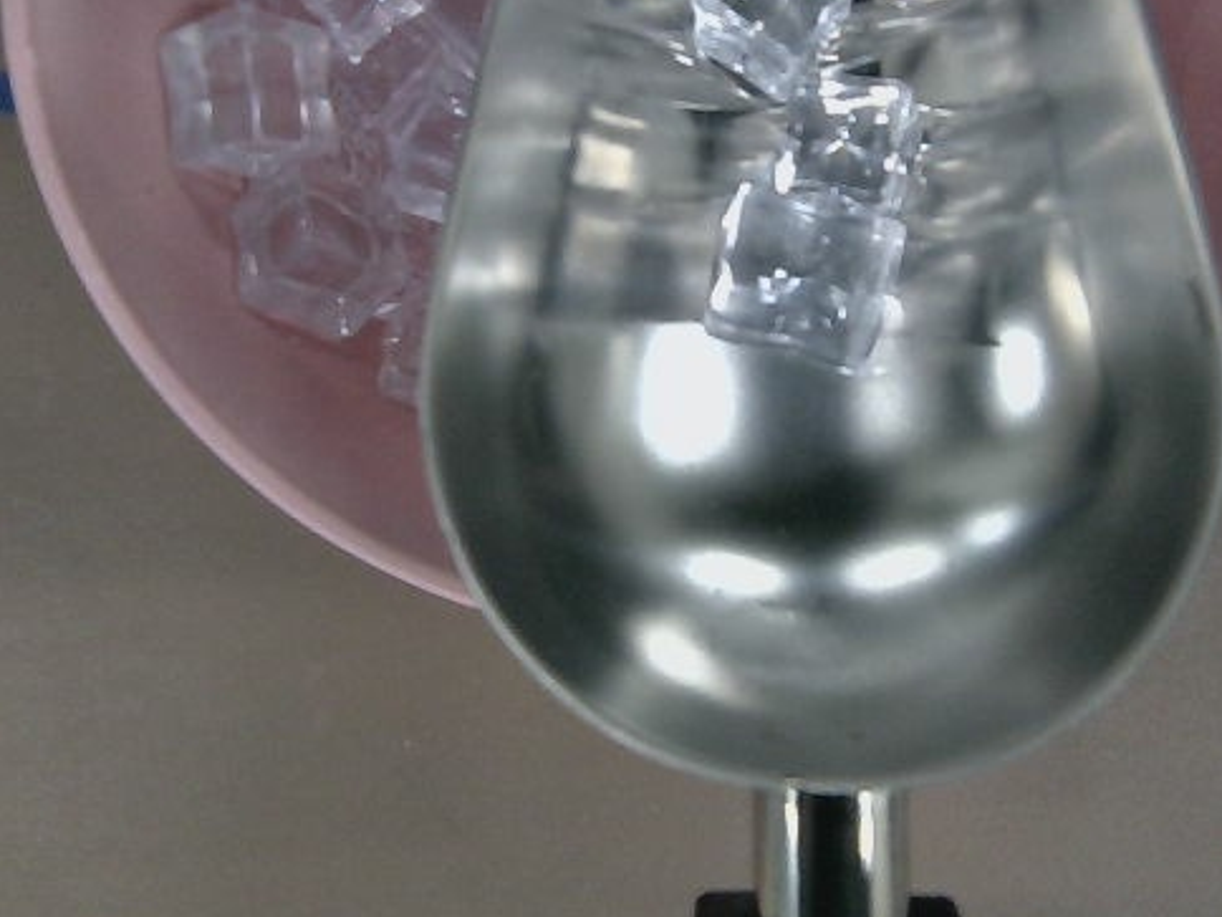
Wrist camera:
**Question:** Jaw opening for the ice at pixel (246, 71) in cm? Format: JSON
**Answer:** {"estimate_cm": 2.7}

